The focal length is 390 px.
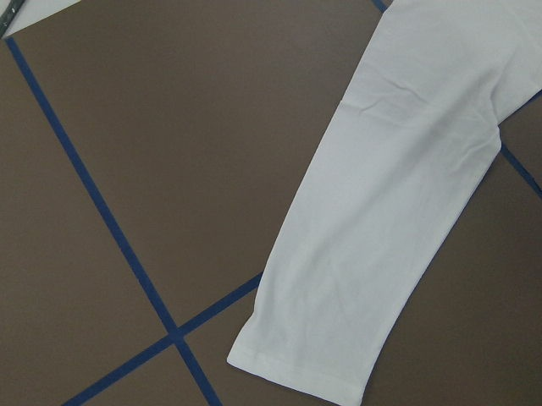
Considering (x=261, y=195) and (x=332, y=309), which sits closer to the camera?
(x=332, y=309)

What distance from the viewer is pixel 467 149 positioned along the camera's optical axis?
17.12 inches

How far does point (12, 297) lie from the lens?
0.382 meters

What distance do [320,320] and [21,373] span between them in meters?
0.284

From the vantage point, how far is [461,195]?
42.2 centimetres

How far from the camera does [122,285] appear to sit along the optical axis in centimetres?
38.8

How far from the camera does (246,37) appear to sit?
46.5 centimetres

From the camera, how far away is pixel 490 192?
1.393 feet

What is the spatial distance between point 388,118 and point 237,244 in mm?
218

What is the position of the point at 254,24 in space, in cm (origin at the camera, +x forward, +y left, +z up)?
(47.1, 2.0, 21.6)

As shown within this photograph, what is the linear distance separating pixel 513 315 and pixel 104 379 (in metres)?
0.401

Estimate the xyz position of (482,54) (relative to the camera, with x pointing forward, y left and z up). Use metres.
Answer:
(0.468, -0.252, 0.180)

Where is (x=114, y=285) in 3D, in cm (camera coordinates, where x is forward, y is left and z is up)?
(38.8, 15.4, -7.9)

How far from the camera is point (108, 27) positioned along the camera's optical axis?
464 mm

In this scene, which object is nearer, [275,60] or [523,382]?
[523,382]

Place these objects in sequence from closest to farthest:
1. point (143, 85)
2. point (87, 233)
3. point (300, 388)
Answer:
point (300, 388) < point (87, 233) < point (143, 85)

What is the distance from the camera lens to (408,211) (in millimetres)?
415

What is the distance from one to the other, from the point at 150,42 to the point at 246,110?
0.466 ft

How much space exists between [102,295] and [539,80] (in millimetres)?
541

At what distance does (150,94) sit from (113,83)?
44mm

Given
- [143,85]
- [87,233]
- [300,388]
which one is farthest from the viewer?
[143,85]

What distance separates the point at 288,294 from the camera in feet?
1.271

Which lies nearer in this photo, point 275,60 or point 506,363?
point 506,363
